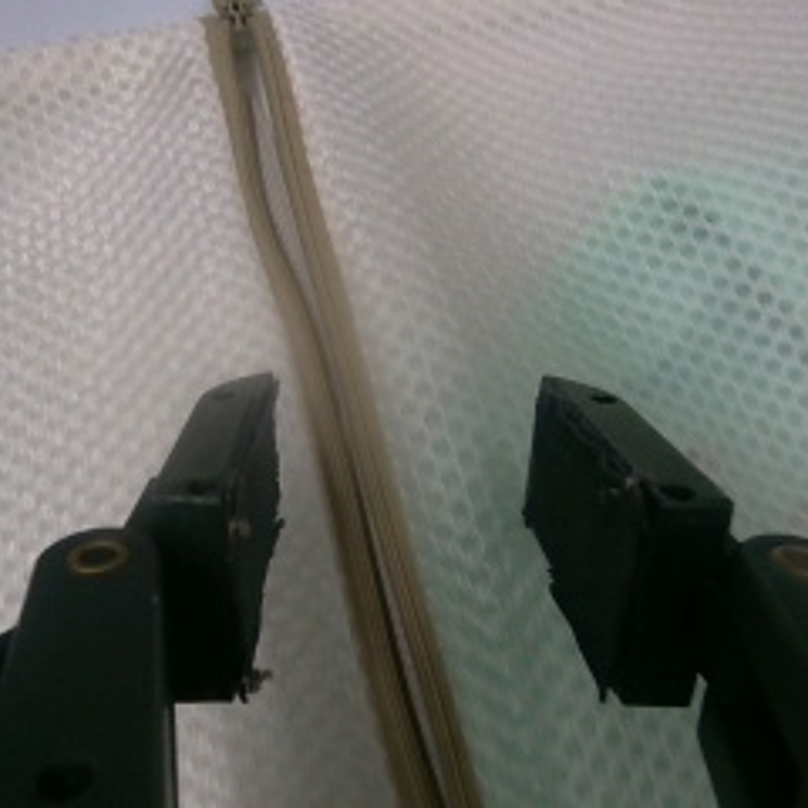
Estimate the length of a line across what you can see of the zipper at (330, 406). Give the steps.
Real size ≈ 1.2 cm
Edge pixels: (309, 412), (371, 396)
Apparent size = √((371 - 309)² + (412 - 396)²) = 64 px
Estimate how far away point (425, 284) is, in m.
0.144
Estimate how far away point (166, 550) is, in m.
0.075
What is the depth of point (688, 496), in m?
0.073
